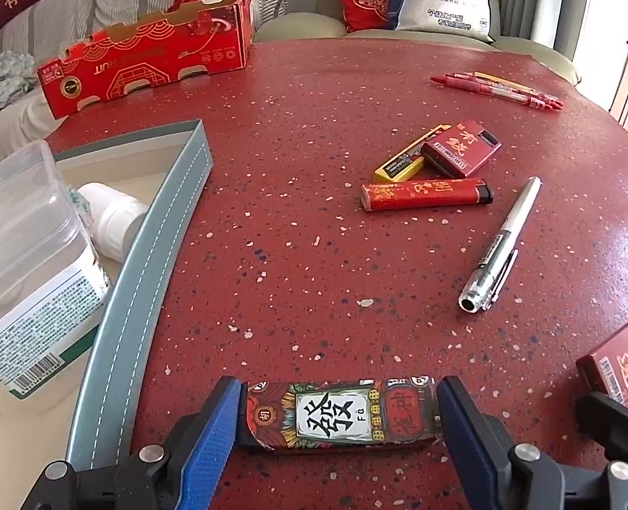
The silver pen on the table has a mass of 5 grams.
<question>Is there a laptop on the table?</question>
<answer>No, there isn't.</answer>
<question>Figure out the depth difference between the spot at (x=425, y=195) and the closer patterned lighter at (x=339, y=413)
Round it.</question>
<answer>3 inches</answer>
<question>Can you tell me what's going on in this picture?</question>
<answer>A gripper with two jaws is at a small, colourful packaged item with a Chinese character on it, on a speckled red table with pens, small boxes and a tray of containers.</answer>
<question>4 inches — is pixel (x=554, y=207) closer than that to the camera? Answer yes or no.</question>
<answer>no</answer>
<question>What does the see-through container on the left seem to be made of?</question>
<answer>Clear plastic</answer>
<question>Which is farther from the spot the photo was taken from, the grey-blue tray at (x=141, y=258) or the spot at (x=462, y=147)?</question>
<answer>the spot at (x=462, y=147)</answer>
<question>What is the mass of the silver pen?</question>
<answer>The silver pen has a mass of 5 grams.</answer>
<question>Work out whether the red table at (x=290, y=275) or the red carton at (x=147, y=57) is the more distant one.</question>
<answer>the red carton</answer>
